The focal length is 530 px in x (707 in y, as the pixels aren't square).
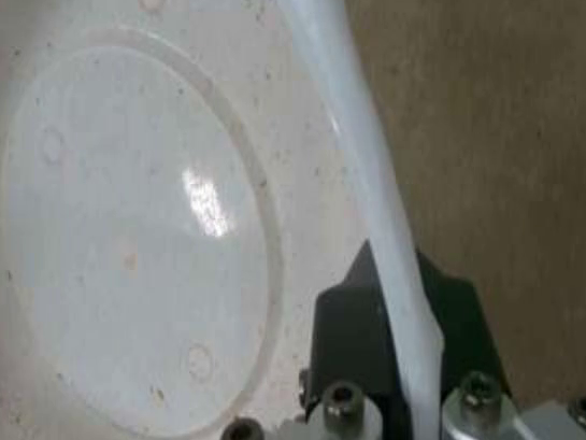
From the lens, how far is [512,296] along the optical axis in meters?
0.698

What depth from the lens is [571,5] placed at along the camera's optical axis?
0.618 meters

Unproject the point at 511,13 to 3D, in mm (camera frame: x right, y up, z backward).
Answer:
(285, 202, -659)

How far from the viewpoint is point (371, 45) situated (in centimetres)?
76.8

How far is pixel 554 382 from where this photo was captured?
2.232 ft

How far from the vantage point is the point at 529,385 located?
27.40 inches

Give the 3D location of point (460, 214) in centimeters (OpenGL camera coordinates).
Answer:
(23.9, 0.6, -72.6)

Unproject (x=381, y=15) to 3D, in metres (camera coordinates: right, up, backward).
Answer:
(0.130, 0.223, -0.758)

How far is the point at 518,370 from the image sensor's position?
0.704 m

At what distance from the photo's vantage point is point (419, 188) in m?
0.757

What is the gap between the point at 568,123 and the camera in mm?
631

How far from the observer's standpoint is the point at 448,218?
2.414 ft
